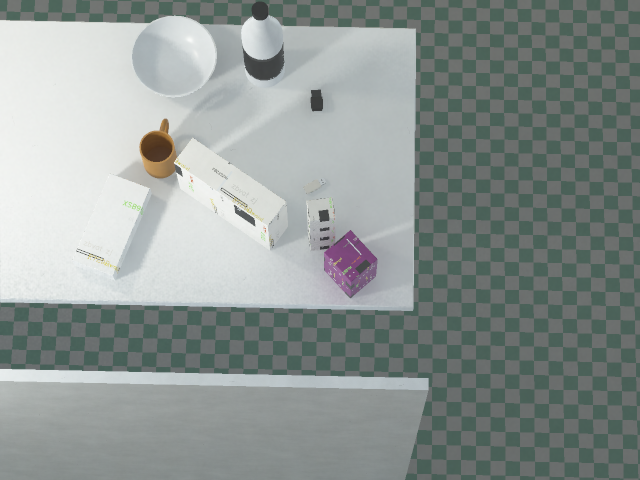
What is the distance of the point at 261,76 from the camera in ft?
12.134

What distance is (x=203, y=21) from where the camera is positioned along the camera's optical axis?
15.280ft

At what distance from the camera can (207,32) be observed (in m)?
3.730

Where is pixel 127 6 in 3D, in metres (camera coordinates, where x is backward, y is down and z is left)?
(-4.668, -0.556, 0.458)

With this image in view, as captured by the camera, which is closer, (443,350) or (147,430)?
(147,430)

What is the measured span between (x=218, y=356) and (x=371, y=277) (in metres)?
0.892

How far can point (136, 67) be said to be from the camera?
3.728 meters

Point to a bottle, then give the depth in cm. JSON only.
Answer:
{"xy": [263, 47], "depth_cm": 356.8}

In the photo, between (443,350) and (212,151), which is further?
(443,350)

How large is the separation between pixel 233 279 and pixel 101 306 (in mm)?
885

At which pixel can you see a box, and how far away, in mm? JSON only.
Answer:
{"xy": [350, 264], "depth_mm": 3534}

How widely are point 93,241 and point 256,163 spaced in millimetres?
343

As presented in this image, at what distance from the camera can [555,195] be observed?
4539mm

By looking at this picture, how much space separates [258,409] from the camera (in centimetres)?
341.2

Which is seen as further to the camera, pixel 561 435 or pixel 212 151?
pixel 561 435

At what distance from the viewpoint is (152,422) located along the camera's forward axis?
11.670ft

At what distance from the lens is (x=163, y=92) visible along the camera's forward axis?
3.728 m

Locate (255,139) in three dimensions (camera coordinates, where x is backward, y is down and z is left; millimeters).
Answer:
(-3730, -191, 123)

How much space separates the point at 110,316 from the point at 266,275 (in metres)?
0.897
